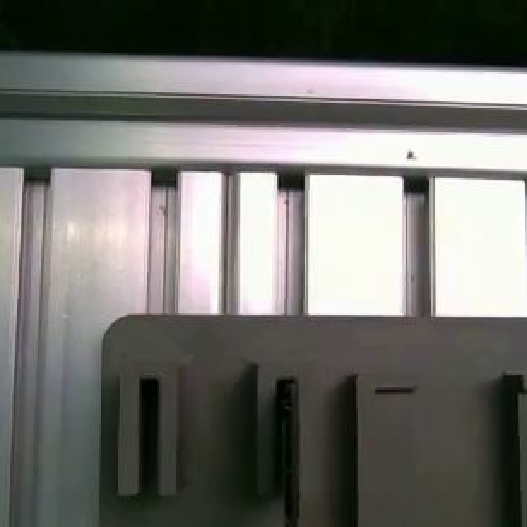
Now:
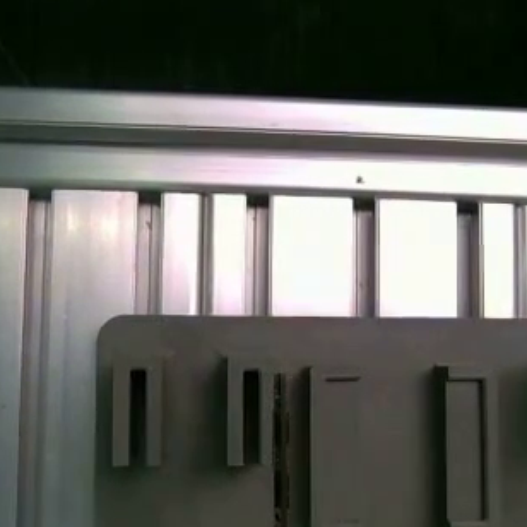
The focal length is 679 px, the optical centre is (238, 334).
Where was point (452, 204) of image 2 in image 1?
[520, 184]
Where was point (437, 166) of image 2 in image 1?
[502, 139]
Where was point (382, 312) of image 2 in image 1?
[438, 310]
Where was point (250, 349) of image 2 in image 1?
[284, 354]
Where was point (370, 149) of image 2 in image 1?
[422, 121]
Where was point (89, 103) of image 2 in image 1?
[93, 69]
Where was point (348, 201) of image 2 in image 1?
[397, 180]
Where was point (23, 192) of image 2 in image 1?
[17, 172]
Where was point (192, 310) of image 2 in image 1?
[214, 308]
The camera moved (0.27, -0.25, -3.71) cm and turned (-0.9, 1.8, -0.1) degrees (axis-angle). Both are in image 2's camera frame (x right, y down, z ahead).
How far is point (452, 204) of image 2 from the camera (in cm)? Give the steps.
Same point in image 1: (520, 184)
Lens distortion: small
With the camera's turn undone = (520, 184) rotated by (0.9, -1.8, 0.1) degrees = (497, 175)
Parallax in x = 497 − 452 = 45 px
Pixels from centre = 497 − 238 = 259 px
Depth = (focal length × move right − pixels from centre × move ahead) ÷ parallax = (679 × 0.27 − 259 × (-3.71)) ÷ 45 = (183.33 − (-960.89)) ÷ 45 = 1144.22 ÷ 45 = 25.4 cm
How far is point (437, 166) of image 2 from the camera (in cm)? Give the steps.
Same point in image 1: (502, 139)
Lens distortion: small
With the camera's turn undone = (502, 139) rotated by (0.9, -1.8, 0.1) degrees = (479, 130)
Parallax in x = 479 − 437 = 42 px
Pixels from centre = 479 − 238 = 241 px
Depth = (focal length × move right − pixels from centre × move ahead) ÷ parallax = (679 × 0.27 − 241 × (-3.71)) ÷ 42 = (183.33 − (-894.11)) ÷ 42 = 1077.44 ÷ 42 = 25.7 cm
